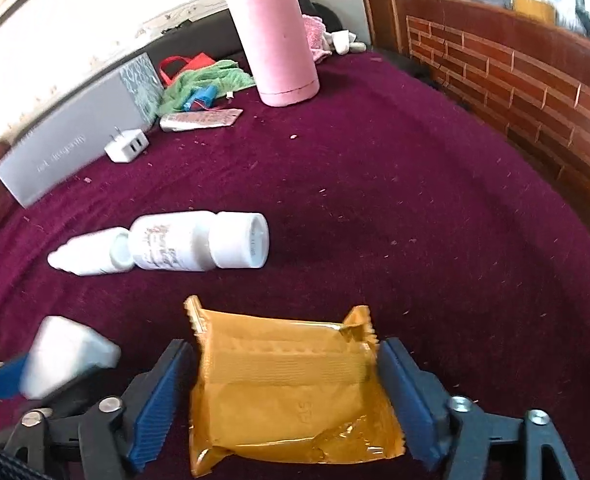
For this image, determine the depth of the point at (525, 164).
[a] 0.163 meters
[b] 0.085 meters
a
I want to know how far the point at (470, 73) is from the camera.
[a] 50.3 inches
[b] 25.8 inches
b
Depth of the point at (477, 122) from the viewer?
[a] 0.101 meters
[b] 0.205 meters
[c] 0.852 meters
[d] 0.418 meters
b
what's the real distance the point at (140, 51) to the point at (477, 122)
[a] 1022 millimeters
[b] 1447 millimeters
b
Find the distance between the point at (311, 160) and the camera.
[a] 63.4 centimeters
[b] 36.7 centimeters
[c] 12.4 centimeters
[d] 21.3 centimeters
d
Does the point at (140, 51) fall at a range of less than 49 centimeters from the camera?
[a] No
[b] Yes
a
